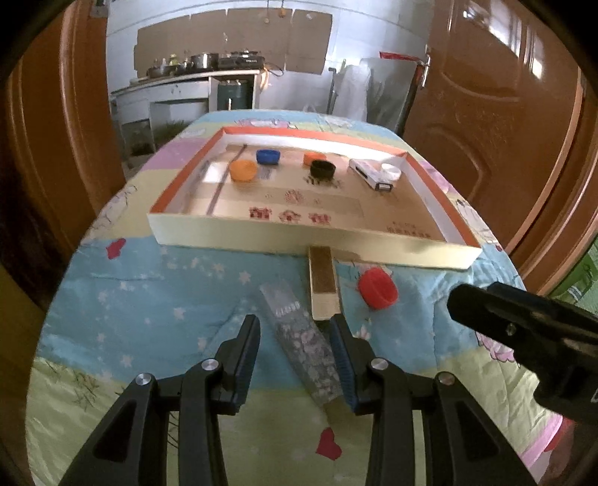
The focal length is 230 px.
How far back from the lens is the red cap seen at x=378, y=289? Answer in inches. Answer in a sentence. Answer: The red cap seen at x=378, y=289 sits 5.9 in from the camera.
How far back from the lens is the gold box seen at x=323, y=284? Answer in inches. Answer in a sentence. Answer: The gold box seen at x=323, y=284 sits 5.7 in from the camera.
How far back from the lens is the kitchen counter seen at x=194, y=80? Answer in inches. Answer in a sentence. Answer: The kitchen counter seen at x=194, y=80 sits 43.5 in from the camera.
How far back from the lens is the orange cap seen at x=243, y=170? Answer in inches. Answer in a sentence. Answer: The orange cap seen at x=243, y=170 sits 9.0 in from the camera.
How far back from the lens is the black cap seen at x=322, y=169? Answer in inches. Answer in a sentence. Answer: The black cap seen at x=322, y=169 sits 9.7 in from the camera.
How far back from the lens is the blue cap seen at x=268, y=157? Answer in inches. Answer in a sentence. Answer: The blue cap seen at x=268, y=157 sits 10.0 in from the camera.
